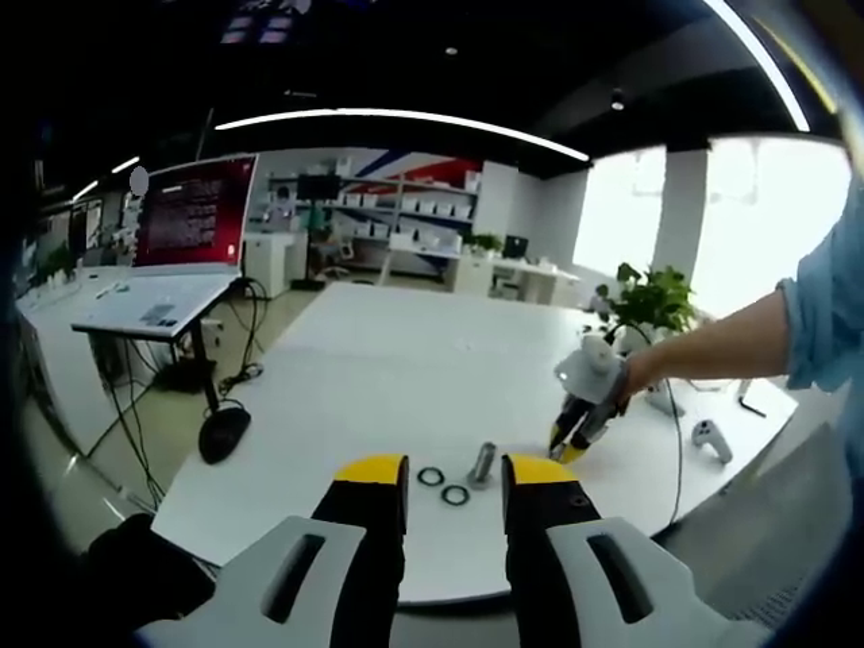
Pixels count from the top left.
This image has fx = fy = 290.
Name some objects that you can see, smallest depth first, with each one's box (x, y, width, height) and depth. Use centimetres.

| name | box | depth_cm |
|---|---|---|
| metal cylinder | [467, 441, 30, 49] | 31.9 |
| white game controller | [645, 379, 41, 39] | 54.7 |
| green potted plant | [595, 263, 100, 91] | 84.2 |
| computer monitor | [297, 174, 43, 27] | 332.7 |
| green potted plant | [463, 234, 41, 22] | 357.0 |
| computer monitor | [502, 235, 27, 24] | 390.6 |
| office chair | [316, 221, 38, 58] | 465.7 |

